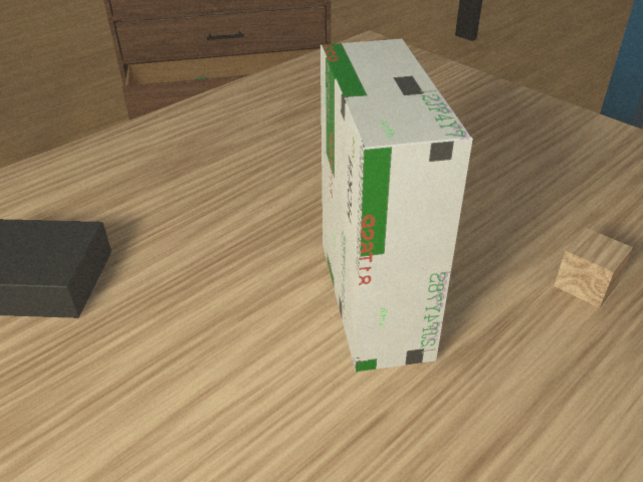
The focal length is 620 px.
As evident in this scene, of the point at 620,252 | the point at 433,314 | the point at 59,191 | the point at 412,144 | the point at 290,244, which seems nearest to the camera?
the point at 412,144

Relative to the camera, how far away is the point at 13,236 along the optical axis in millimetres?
534

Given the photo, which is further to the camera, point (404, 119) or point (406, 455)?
point (406, 455)

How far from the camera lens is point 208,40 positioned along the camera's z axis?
2.10m

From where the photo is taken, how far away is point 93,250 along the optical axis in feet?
1.75

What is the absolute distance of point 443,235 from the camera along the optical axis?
0.39 metres

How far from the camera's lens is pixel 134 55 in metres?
2.09

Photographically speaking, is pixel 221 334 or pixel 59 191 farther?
pixel 59 191

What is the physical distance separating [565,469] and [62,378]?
1.179 feet

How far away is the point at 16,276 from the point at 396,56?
342 millimetres

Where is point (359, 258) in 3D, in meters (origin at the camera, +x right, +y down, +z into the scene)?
(0.024, 0.011, 0.392)

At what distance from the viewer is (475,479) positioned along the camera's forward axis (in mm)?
394

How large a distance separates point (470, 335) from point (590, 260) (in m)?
0.12

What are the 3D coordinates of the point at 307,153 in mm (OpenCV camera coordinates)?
(-16, -101, 704)

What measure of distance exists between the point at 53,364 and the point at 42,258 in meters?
0.09

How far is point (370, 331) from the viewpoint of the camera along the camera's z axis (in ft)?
1.43

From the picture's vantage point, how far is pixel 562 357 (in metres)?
0.47
